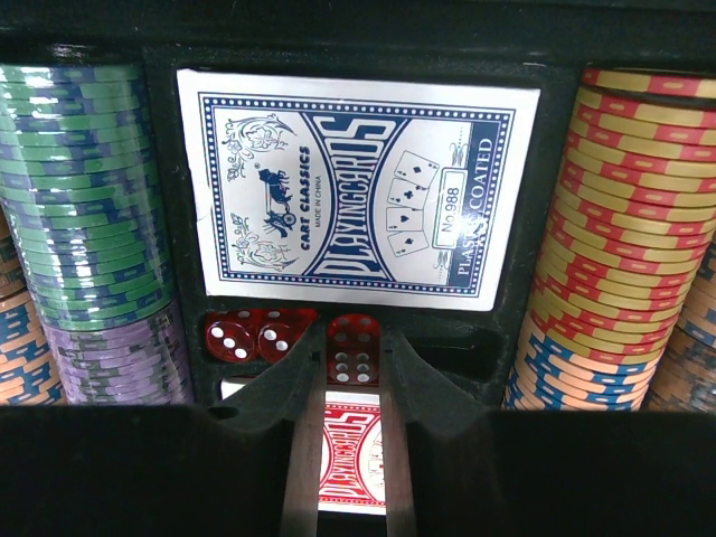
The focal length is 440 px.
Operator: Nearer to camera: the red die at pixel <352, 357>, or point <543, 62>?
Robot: Point <543, 62>
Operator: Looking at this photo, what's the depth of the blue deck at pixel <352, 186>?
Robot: Roughly 11.9 cm
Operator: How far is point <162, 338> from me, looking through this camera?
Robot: Roughly 13.5 cm
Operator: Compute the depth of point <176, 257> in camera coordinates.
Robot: Roughly 13.4 cm
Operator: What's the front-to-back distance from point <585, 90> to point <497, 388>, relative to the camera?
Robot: Roughly 4.6 cm
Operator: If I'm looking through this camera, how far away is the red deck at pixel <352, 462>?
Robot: Roughly 16.9 cm
